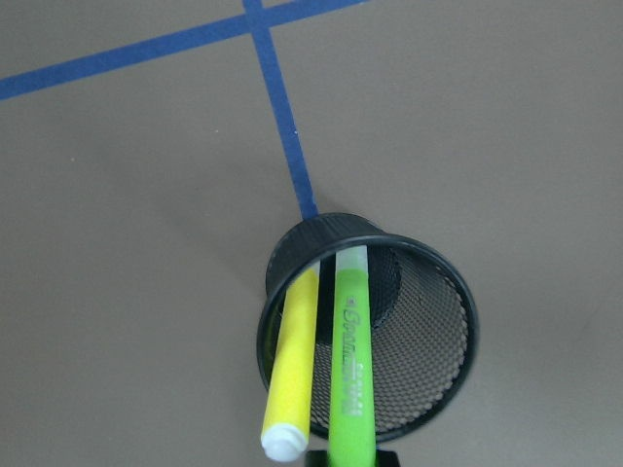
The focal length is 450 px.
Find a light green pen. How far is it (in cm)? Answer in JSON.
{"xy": [351, 413], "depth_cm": 15.6}
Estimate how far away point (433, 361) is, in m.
0.215
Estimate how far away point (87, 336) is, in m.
0.263
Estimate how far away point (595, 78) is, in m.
0.268
